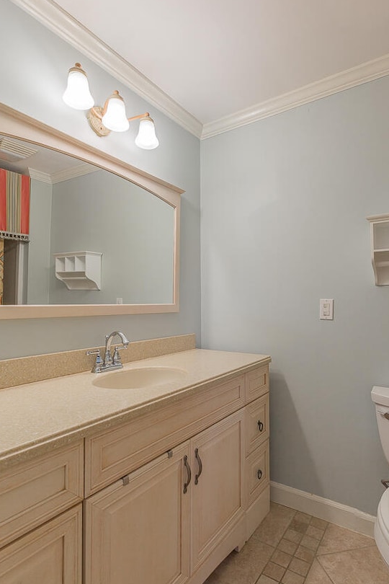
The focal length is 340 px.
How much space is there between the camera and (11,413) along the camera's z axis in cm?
100

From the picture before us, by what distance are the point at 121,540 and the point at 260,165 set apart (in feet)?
6.50

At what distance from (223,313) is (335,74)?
4.99ft

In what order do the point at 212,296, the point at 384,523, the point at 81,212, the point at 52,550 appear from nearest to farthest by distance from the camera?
the point at 52,550 < the point at 384,523 < the point at 81,212 < the point at 212,296

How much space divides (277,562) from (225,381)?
0.86m

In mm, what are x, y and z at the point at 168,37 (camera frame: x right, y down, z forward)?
(-120, -1209, 1601)

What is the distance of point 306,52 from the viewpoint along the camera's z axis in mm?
1675

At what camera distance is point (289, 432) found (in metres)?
2.00

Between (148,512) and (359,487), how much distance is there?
1.22 metres

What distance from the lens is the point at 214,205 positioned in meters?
2.33

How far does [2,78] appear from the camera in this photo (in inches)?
51.2

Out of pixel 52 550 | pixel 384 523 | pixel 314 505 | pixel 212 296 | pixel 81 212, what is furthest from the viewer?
pixel 212 296

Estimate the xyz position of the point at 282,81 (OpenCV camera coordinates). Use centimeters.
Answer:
(50, -119, 190)

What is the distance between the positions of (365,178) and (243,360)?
1.16 meters

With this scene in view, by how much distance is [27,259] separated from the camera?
4.61 ft

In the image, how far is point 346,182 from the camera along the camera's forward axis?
1.83 meters

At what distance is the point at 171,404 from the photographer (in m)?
1.23

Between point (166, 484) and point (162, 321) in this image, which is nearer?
point (166, 484)

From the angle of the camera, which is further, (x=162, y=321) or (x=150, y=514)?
(x=162, y=321)

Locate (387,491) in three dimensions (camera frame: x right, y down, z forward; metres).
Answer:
(0.74, 0.76, 1.32)

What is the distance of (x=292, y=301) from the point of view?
200cm

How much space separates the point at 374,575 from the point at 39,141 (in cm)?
231

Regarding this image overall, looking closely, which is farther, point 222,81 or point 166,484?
point 222,81
